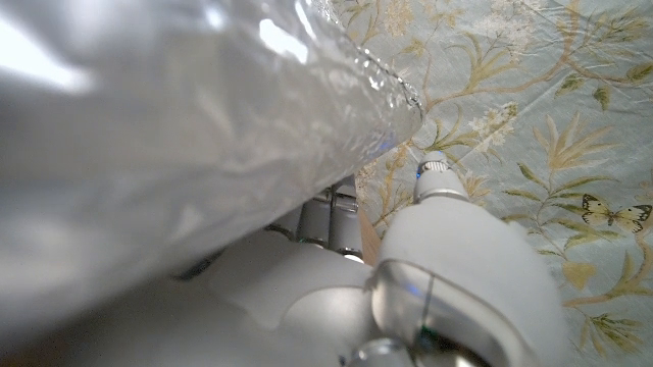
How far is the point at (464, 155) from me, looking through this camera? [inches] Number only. 18.8
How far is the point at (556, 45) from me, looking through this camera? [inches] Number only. 16.6
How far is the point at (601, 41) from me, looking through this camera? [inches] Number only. 15.7
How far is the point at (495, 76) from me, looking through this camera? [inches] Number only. 18.1
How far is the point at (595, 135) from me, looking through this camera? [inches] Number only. 15.6
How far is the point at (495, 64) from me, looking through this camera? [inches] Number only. 18.2
